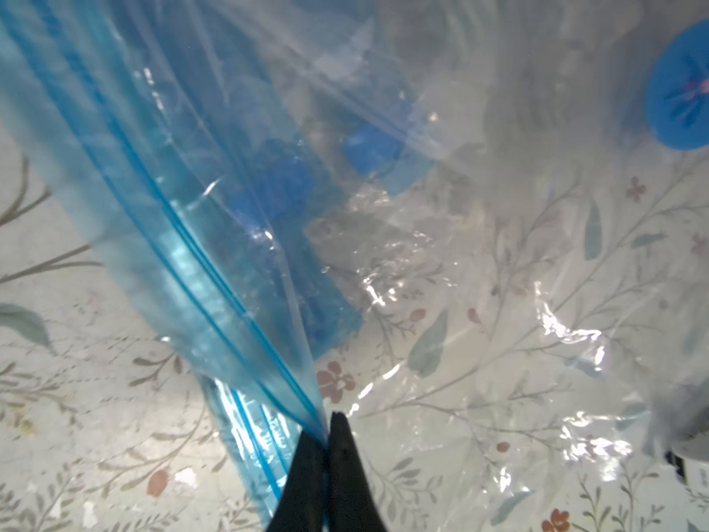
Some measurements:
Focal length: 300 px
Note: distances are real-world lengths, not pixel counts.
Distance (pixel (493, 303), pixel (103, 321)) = 6.9 in.
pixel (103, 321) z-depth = 4.2 in.
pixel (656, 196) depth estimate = 7.5 in.
